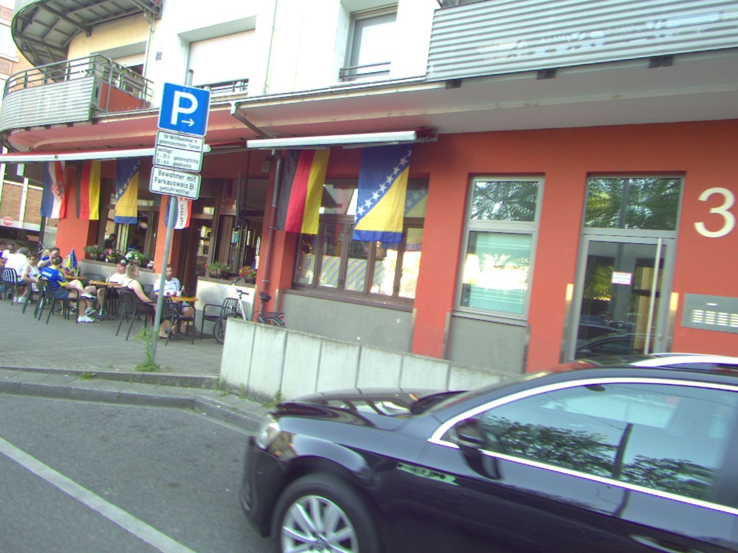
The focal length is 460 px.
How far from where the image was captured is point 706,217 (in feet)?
17.8

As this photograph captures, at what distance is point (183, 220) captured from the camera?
9526 millimetres

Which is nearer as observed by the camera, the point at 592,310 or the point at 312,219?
the point at 592,310

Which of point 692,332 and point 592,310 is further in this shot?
point 592,310

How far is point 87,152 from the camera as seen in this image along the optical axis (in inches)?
423

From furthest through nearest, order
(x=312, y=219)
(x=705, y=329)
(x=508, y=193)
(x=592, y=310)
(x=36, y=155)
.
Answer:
(x=36, y=155), (x=312, y=219), (x=508, y=193), (x=592, y=310), (x=705, y=329)

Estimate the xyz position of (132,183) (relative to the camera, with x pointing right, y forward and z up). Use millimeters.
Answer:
(-5414, 10447, 2054)

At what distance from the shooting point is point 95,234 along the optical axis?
469 inches

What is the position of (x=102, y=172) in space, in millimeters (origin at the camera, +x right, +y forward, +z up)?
(-6774, 11600, 2555)

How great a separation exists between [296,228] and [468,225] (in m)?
2.95

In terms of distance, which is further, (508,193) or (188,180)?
(508,193)

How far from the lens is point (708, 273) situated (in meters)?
5.37

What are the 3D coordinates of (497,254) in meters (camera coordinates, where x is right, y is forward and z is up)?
(1.91, 6.76, 0.31)

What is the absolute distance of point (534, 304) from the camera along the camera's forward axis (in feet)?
20.6

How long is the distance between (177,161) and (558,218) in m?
5.07

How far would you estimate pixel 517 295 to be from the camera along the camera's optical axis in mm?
6601

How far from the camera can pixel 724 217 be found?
5.34m

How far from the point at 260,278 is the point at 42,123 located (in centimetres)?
626

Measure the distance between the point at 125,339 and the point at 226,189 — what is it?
3827 millimetres

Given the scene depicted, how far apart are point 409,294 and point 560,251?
8.14ft

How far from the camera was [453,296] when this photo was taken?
6832mm

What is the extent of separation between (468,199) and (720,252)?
10.4ft

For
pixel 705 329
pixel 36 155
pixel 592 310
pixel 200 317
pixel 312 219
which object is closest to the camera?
pixel 705 329
